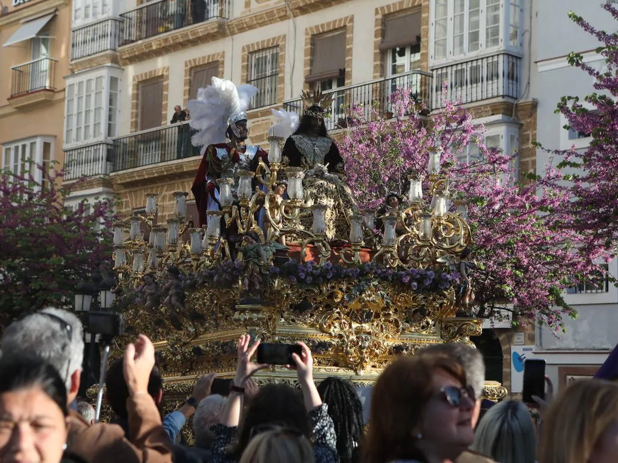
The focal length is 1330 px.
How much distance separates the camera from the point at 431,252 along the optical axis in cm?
1070

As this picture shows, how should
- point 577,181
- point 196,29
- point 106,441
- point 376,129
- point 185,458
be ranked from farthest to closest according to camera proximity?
1. point 196,29
2. point 376,129
3. point 577,181
4. point 185,458
5. point 106,441

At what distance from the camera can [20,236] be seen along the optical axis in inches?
906

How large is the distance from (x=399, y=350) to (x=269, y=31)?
54.5ft

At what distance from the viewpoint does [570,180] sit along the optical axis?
622 inches

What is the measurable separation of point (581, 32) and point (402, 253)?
11940 mm

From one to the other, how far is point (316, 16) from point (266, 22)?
1.35 m

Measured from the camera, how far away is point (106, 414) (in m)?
11.2

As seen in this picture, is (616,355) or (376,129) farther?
(376,129)

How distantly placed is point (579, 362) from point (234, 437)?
16294 mm

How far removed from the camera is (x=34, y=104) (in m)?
31.1

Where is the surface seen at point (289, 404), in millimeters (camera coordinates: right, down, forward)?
(-73, 663, 5066)

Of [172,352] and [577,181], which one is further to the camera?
[577,181]

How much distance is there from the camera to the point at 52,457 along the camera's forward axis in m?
3.37

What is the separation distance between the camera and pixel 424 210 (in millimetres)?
10857

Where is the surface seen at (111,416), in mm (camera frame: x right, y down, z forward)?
(-1645, 1540, 11022)

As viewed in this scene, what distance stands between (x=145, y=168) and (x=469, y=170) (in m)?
9.81

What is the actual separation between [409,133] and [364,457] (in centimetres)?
1580

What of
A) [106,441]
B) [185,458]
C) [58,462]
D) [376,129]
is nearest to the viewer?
[58,462]

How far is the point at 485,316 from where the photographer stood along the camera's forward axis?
18.7m

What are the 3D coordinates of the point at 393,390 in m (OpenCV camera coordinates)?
(0.26, 0.50, 4.17)

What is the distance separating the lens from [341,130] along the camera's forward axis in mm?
22754

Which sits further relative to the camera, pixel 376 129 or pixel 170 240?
pixel 376 129
